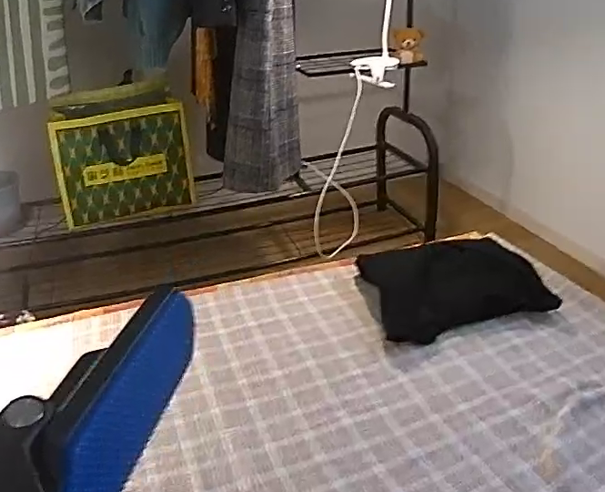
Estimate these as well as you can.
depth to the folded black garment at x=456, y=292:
82.9 cm
